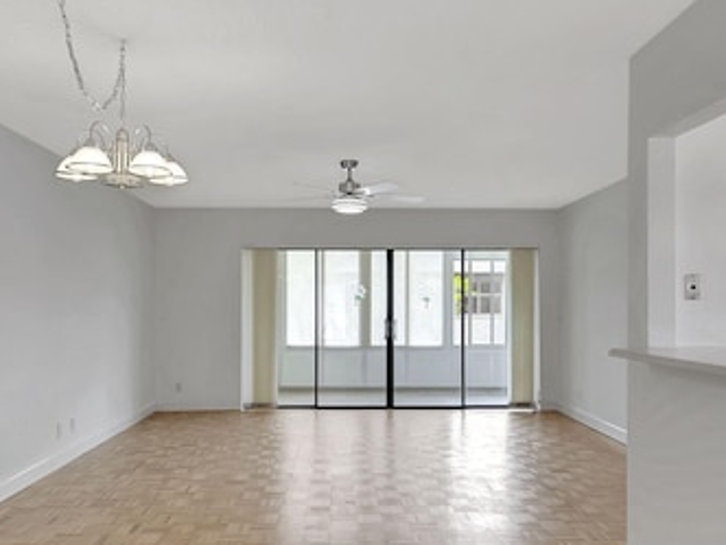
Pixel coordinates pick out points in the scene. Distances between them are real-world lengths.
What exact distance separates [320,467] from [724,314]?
10.8 ft

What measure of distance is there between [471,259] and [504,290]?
0.59 metres

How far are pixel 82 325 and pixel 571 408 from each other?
206 inches

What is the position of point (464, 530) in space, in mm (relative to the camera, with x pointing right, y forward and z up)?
(556, 3822, -1412)

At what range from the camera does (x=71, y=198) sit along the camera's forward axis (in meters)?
5.66

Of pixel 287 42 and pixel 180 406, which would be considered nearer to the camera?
pixel 287 42

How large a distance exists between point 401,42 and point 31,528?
3.21m

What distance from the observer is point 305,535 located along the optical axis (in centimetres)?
376

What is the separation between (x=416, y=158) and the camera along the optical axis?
18.3 ft

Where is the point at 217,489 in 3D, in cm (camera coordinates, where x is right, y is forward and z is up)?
(-98, 474, -147)

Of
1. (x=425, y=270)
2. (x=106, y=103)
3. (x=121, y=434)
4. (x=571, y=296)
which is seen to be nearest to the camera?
(x=106, y=103)

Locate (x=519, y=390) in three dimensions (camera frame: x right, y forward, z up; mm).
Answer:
(1915, 8657, -1457)

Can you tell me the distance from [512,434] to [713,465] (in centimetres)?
438

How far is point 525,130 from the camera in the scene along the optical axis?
471cm

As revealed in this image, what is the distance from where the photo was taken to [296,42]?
314 centimetres

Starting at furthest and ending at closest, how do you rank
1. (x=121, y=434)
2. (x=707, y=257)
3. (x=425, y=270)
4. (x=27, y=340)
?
(x=425, y=270) > (x=121, y=434) > (x=27, y=340) > (x=707, y=257)

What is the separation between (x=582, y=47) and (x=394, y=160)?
2573mm

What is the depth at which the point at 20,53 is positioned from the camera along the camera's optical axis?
3.27 meters

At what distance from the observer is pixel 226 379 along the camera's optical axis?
8.26m

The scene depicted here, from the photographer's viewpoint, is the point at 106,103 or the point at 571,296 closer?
the point at 106,103

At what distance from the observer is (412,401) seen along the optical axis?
9085 mm

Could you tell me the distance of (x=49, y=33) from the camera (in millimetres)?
3035

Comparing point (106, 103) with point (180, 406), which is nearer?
point (106, 103)
